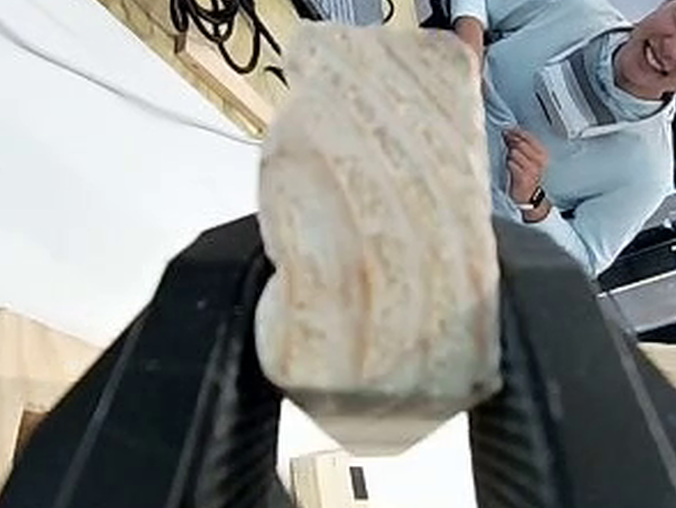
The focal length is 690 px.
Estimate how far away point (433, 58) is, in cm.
8.1
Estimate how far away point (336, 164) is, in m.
0.073
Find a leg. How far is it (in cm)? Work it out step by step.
Pixel: (371, 226)
Endpoints: (263, 239), (495, 239)
Size in pixels = 495 − 263 = 232 px
True size ≈ 2.4 cm
Distance from the camera = focal length × true size / size in pixels = 690 × 2.4 / 232 = 7.1 cm
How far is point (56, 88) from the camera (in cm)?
36.5
